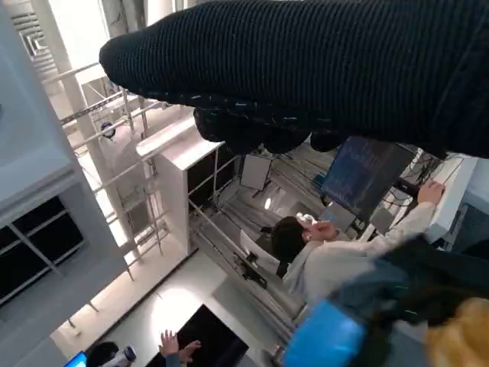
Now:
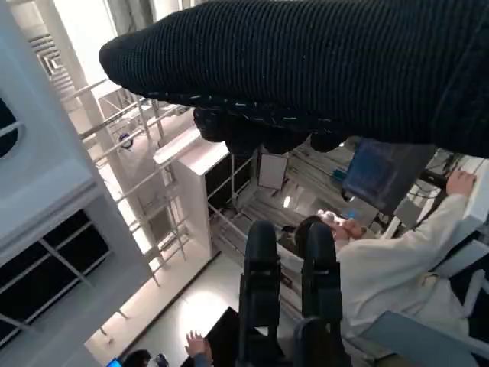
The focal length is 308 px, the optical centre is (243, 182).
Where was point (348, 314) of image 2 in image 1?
[314, 313]
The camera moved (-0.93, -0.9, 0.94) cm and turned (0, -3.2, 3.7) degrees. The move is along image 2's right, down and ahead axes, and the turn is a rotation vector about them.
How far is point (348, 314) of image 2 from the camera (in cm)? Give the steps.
Match in image 1: (314, 313)
Lens distortion: small
Corrected for the turn = (314, 313) rotated by (0, 3.2, -3.7) degrees = (341, 310)
Disparity in x = 341 - 348 = -7 px, too small to triangulate
Estimated depth ~ 92.0 cm
